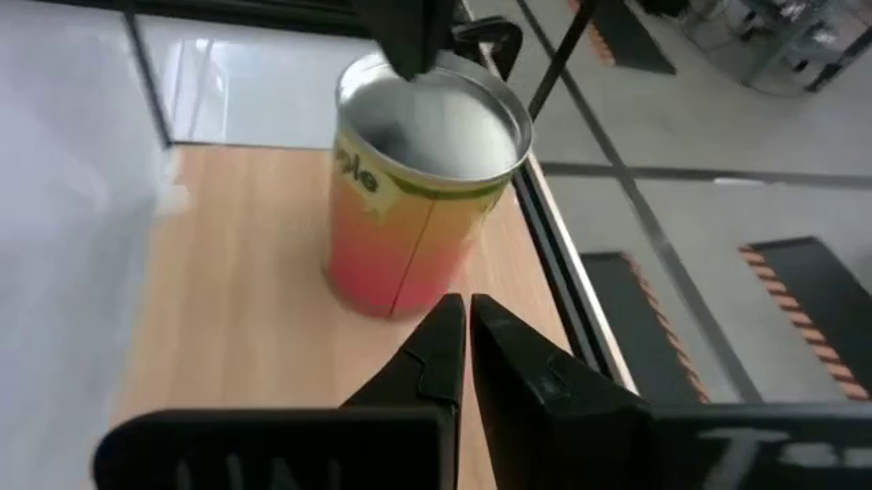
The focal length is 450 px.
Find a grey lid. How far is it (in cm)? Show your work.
Pixel: (443, 123)
Endpoints: (341, 76), (528, 151)
Size in the image = √((528 - 341)² + (151 - 76)²) = 201 px
True size ≈ 6.6 cm
Depth = focal length · true size / size in the image = 450 · 6.6 / 201 = 14.8 cm
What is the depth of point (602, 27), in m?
2.613
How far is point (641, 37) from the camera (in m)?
2.651
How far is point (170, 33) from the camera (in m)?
0.358
